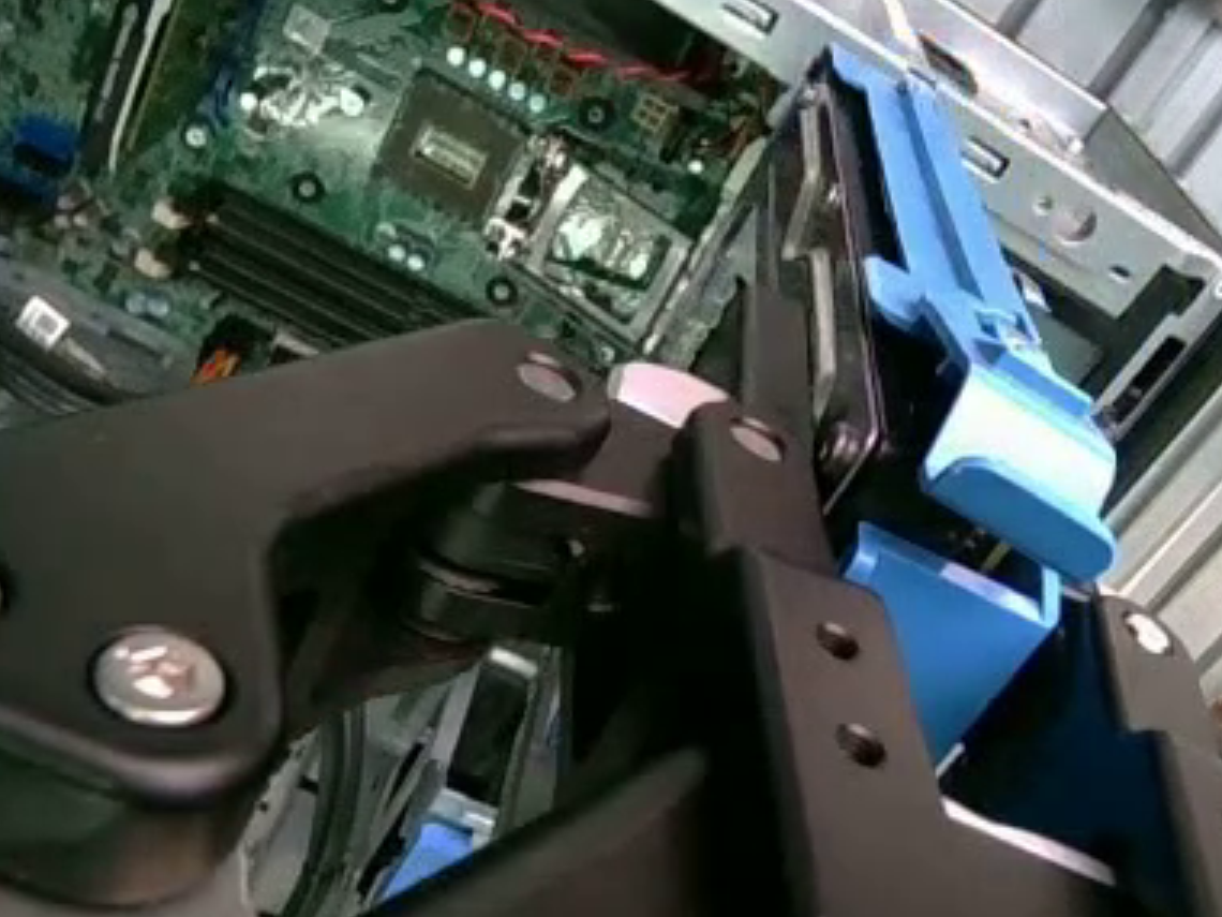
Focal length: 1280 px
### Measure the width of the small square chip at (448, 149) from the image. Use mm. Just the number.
40

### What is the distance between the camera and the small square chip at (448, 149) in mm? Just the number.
433

